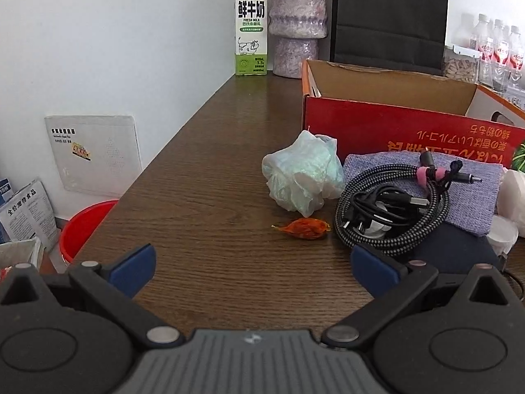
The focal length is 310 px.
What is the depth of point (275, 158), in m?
0.22
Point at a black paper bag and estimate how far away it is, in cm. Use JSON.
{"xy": [390, 1], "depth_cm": 54.1}
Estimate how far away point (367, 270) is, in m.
0.12
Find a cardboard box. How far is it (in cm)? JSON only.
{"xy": [374, 110], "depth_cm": 27.2}
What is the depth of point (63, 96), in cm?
90.8
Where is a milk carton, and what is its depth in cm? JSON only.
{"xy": [250, 12], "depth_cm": 61.6}
